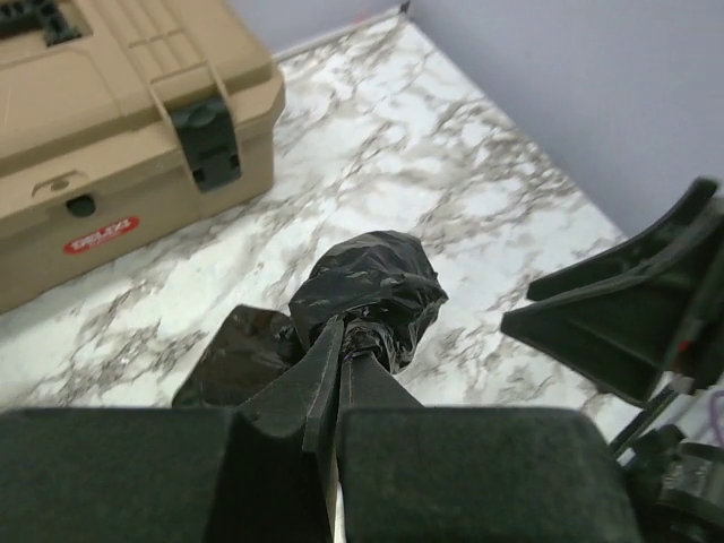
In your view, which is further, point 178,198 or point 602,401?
point 602,401

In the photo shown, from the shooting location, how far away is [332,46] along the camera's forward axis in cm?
72.5

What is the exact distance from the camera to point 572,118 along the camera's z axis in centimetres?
65.3

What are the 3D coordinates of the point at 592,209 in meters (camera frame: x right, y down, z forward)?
(0.336, -0.100, 0.654)

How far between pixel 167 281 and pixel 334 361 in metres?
0.482

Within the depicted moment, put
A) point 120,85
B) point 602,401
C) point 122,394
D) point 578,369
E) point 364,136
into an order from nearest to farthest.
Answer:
point 578,369 → point 120,85 → point 122,394 → point 602,401 → point 364,136

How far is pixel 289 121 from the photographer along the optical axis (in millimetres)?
651

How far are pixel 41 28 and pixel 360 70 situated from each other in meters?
0.435

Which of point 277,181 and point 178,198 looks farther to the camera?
point 277,181

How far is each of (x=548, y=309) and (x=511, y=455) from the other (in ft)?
0.723

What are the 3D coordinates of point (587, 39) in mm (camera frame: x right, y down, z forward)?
(294, -315, 581)

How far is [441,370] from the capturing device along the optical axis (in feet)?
1.733

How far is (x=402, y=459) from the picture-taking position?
0.031m

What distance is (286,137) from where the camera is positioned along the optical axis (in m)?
0.639

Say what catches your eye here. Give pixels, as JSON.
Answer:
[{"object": "bag", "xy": [368, 284]}]

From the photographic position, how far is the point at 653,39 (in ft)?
1.704

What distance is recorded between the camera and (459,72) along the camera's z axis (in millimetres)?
736

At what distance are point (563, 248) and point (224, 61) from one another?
1.599 feet
